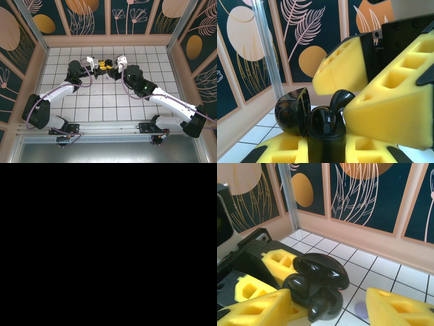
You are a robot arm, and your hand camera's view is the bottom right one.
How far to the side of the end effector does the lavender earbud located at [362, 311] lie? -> 10.9 centimetres right.
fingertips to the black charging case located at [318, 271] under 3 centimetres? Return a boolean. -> True
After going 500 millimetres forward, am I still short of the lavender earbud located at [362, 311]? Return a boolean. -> False
